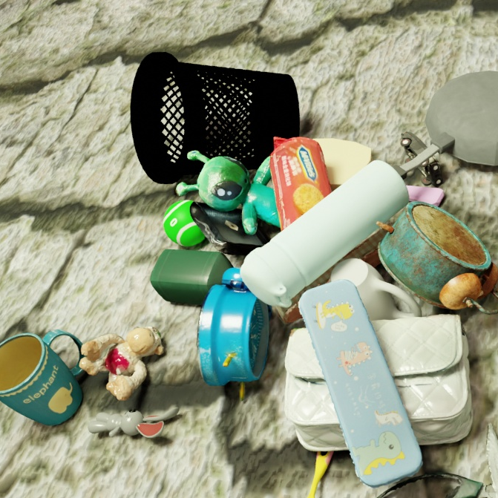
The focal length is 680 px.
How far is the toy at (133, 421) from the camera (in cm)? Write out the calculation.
Edge pixels: (88, 424), (175, 415)
True size across the line of sight ≈ 10.3 cm
Size in pixels = sqrt((175 - 88)^2 + (424 - 415)^2) = 87 px
Distance from the camera = focal length * true size / size in pixels = 680 * 10.3 / 87 = 80.5 cm
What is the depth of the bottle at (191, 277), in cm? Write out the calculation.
Edge pixels: (154, 267), (231, 267)
True size across the line of sight ≈ 10.2 cm
Size in pixels = 231 - 154 = 77 px
Distance from the camera = focal length * true size / size in pixels = 680 * 10.2 / 77 = 90.1 cm
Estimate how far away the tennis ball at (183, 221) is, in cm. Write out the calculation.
Edge pixels: (177, 201), (192, 247)
True size across the line of sight ≈ 6.9 cm
Size in pixels = sqrt((192 - 177)^2 + (247 - 201)^2) = 48 px
Distance from the camera = focal length * true size / size in pixels = 680 * 6.9 / 48 = 97.8 cm
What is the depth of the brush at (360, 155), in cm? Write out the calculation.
Edge pixels: (327, 171), (442, 190)
True size across the line of sight ≈ 16.2 cm
Size in pixels = sqrt((442 - 327)^2 + (190 - 171)^2) = 117 px
Distance from the camera = focal length * true size / size in pixels = 680 * 16.2 / 117 = 94.2 cm
